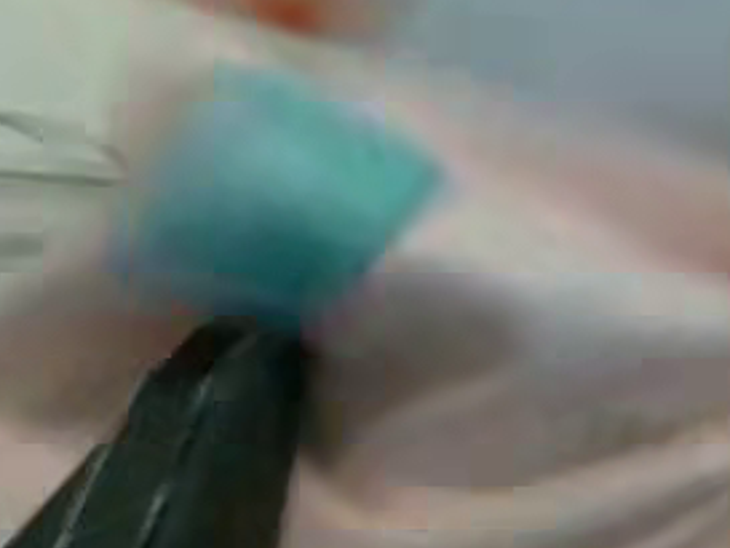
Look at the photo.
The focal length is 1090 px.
Operator: I'm wondering how far pixel 292,311 is from pixel 423,493. [cm] Roughly is fine. Just the number.
Robot: 2
Operator: Pixel 421,175 is how far from the camera (cm)? Roughly is fine. Just the number.
Robot: 9
Operator: In this picture, how far from the camera is pixel 255,255 (cm)? Roughly is fine. Just the number.
Robot: 9
Operator: Give an estimate of the distance between pixel 68,303 and pixel 255,255. [cm] Roughly is fine. Just the number.
Robot: 2
Operator: Depth reading at pixel 292,311 (cm)? Roughly is fine. Just the number.
Robot: 9
Operator: what depth is pixel 68,303 at
[cm] Roughly is fine. Just the number.
Robot: 10
Operator: Please tell me the depth of pixel 284,231 as seen from the camera. [cm] Roughly is fine. Just the number.
Robot: 9
